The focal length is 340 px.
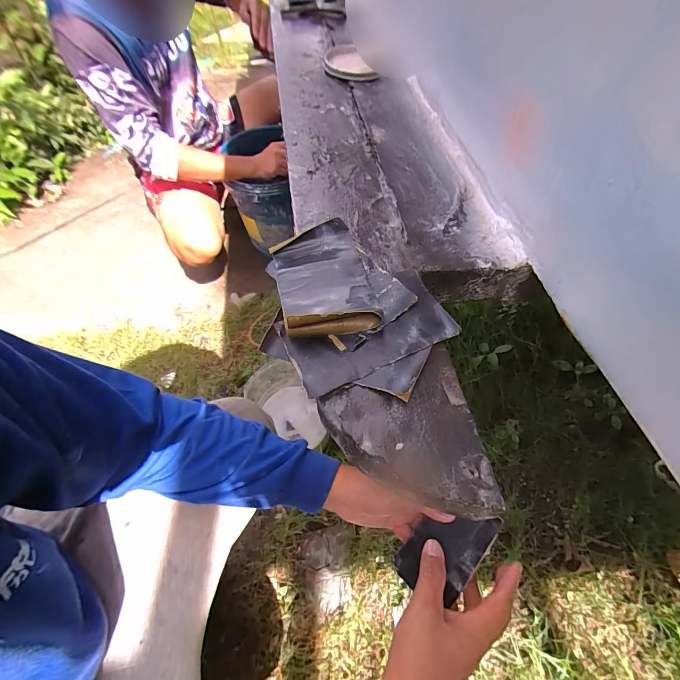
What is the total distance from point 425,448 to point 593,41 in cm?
75.4

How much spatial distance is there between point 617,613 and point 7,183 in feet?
8.321

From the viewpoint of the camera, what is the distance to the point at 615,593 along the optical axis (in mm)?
622

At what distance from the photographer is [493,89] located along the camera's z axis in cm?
61.5

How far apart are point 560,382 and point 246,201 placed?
0.996 m

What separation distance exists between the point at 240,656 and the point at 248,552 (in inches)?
6.21

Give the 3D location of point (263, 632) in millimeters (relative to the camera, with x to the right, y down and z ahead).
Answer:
(-140, 537, 612)

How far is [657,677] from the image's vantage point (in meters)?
0.539

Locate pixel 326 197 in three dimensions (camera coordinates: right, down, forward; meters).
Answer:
(-0.013, -0.139, 0.329)

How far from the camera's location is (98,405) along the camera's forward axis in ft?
1.020

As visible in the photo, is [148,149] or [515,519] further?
[148,149]

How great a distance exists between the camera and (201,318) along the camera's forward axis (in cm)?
112.5

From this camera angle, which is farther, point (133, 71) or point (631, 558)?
point (133, 71)

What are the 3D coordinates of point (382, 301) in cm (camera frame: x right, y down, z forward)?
(3.3, -2.8, 25.1)

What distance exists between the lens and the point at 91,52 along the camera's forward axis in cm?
74.3

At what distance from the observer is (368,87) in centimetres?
46.0

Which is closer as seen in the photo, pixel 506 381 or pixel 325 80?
pixel 325 80

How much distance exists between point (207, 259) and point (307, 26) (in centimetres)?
58.9

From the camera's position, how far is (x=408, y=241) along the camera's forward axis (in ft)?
0.951

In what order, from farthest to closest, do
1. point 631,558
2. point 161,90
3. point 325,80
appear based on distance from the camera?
point 161,90, point 631,558, point 325,80

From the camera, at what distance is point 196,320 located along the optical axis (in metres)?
1.128

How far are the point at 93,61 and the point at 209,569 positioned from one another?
40.51 inches

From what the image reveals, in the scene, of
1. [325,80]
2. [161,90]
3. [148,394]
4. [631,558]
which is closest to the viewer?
[148,394]
